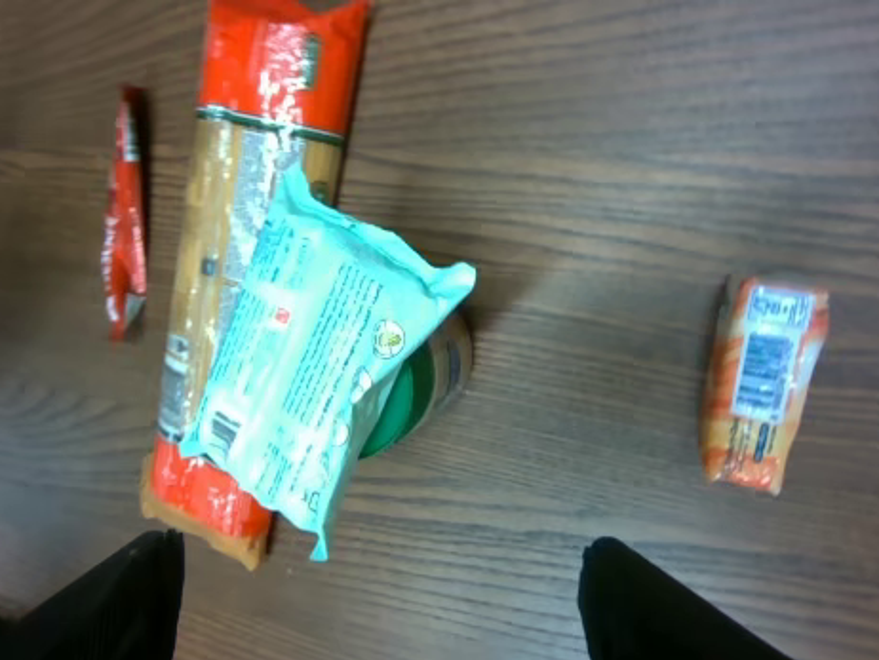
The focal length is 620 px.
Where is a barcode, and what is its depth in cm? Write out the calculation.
Location: (767, 352)
Edges: (756, 417), (771, 335)
Size in pixels = sqrt((771 - 756)^2 + (417 - 335)^2) = 83 px
True size ≈ 2.9 cm
Distance = focal length * true size / size in pixels = 620 * 2.9 / 83 = 21.7 cm
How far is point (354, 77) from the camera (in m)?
0.304
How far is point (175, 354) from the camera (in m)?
0.342
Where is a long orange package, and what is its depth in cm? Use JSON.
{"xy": [282, 50], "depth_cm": 28.5}
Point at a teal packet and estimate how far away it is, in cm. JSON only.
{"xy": [345, 301], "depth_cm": 20.7}
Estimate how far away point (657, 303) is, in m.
0.267
